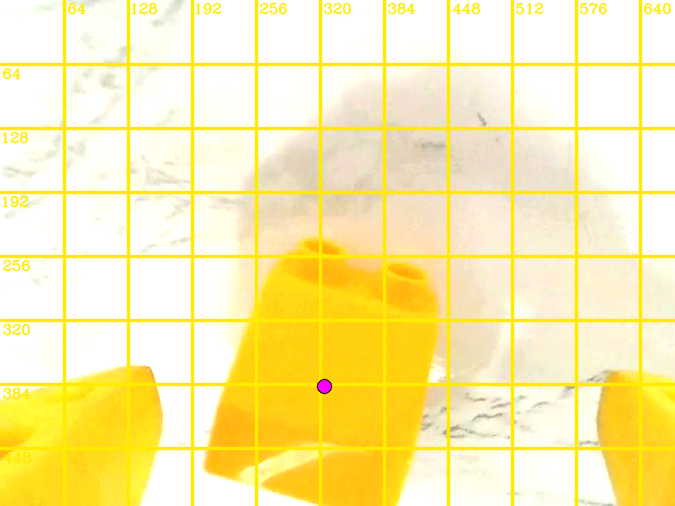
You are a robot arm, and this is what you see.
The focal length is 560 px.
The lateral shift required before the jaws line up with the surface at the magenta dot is 0.009 meters to the left.
